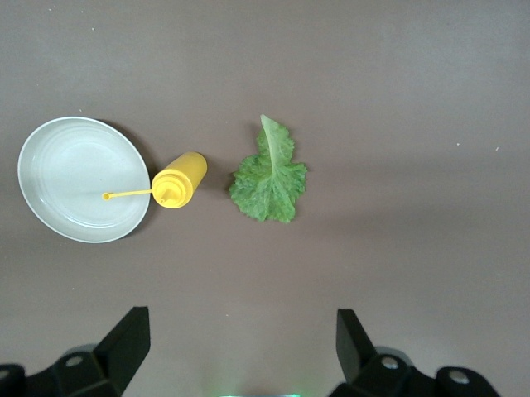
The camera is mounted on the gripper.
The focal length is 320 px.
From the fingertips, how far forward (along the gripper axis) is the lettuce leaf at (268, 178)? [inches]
13.2 inches in the pointing direction.
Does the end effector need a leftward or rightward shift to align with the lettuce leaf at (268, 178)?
I'd say right.
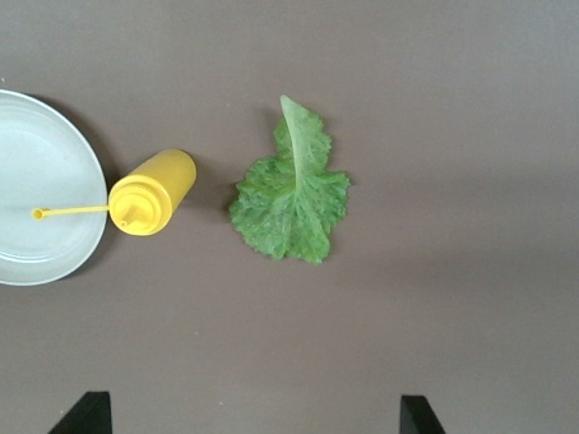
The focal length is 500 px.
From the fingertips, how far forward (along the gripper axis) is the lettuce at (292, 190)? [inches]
13.2 inches in the pointing direction.
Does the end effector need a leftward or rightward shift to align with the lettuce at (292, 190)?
I'd say right.
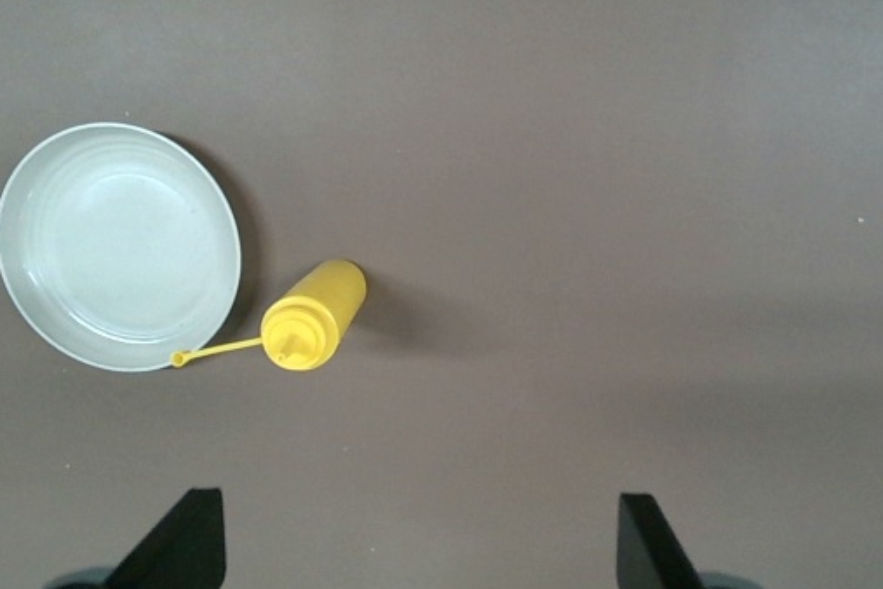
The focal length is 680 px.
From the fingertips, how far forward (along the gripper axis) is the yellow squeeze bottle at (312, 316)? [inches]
9.4 inches in the pointing direction.
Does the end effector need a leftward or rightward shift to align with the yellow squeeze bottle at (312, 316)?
I'd say left.
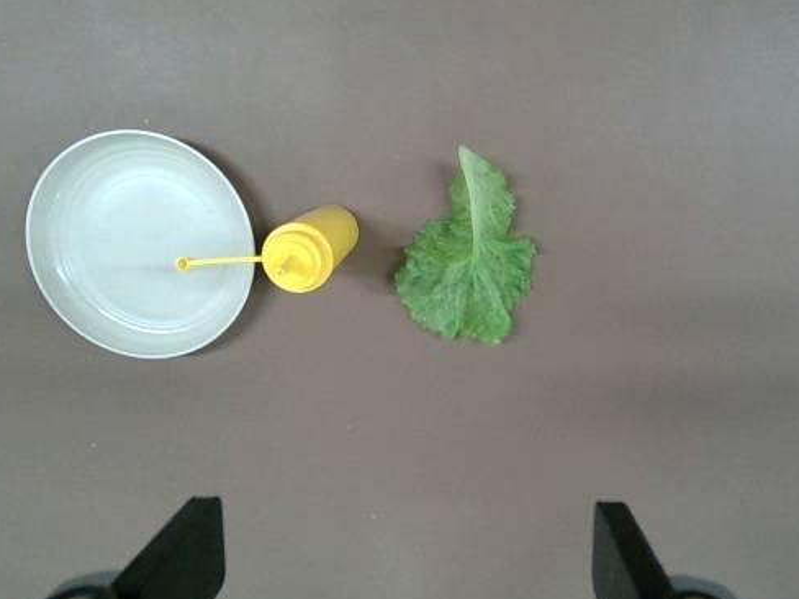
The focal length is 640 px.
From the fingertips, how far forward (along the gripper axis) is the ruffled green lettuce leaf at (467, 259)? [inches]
15.2 inches in the pointing direction.
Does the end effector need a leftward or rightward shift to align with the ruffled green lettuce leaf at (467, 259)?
I'd say right.
